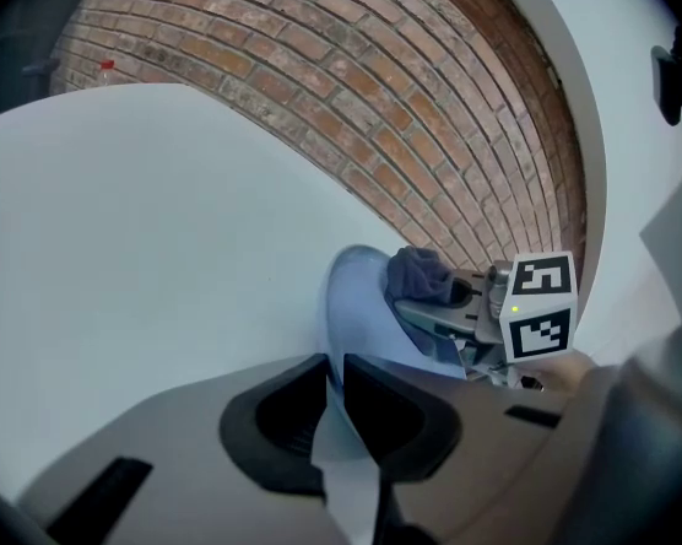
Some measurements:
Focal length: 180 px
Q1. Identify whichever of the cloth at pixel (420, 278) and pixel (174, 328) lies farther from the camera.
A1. the cloth at pixel (420, 278)

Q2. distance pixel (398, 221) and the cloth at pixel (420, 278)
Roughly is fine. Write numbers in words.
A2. three hundred sixty-two millimetres

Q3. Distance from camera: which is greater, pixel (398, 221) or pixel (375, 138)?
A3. pixel (398, 221)

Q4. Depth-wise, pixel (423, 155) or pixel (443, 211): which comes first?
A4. pixel (423, 155)

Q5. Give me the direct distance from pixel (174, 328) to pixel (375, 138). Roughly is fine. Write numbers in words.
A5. four hundred eighty millimetres

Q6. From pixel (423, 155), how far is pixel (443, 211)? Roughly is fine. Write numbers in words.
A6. one hundred seventy-six millimetres

